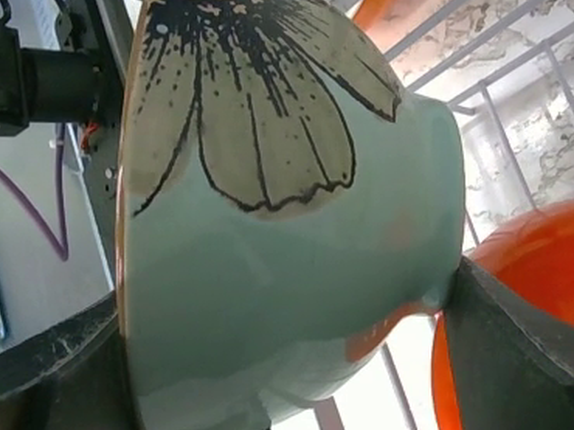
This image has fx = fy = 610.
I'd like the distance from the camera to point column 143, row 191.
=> 9.2 centimeters.
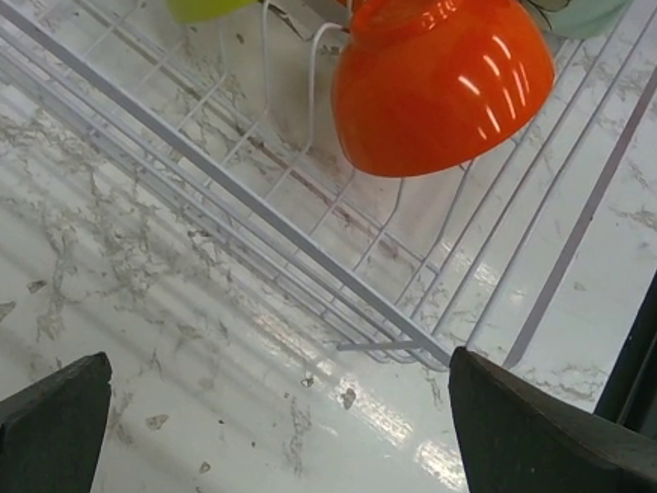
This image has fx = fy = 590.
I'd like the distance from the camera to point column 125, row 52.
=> 33.6 centimeters.
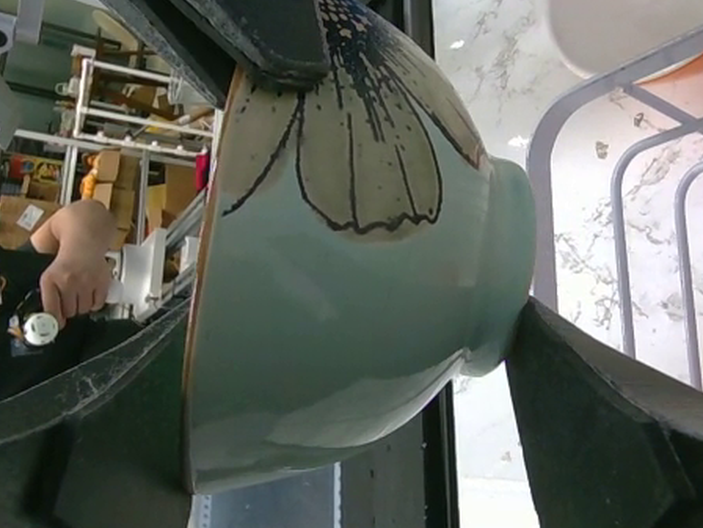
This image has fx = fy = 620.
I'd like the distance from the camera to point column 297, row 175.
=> 9.5 centimeters.
